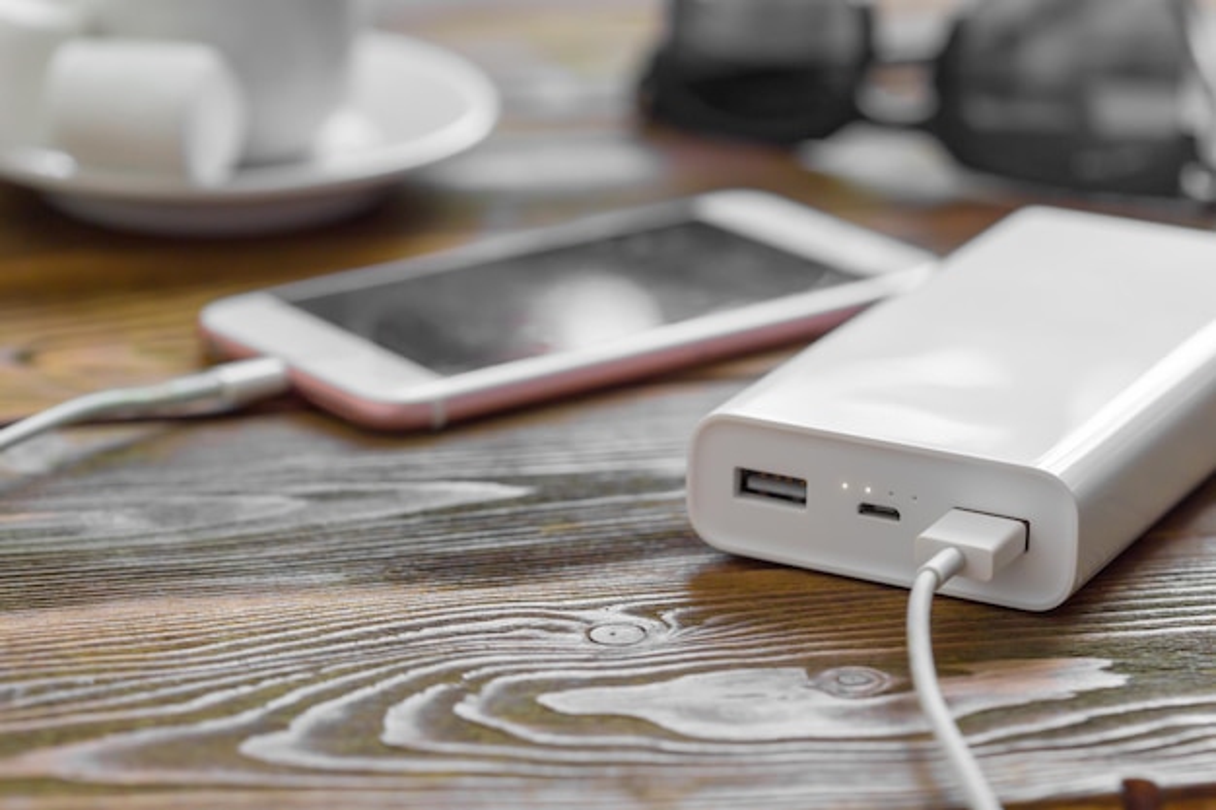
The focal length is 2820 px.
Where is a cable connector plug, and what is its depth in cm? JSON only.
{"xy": [974, 542], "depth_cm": 46.0}
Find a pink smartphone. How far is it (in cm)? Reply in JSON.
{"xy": [562, 307], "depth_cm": 58.8}
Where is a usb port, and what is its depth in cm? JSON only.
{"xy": [770, 486], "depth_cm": 48.5}
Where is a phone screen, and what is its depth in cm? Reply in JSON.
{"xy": [570, 296], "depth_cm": 59.4}
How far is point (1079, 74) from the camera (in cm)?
69.4
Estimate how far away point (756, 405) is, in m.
0.482
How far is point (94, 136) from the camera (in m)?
0.632
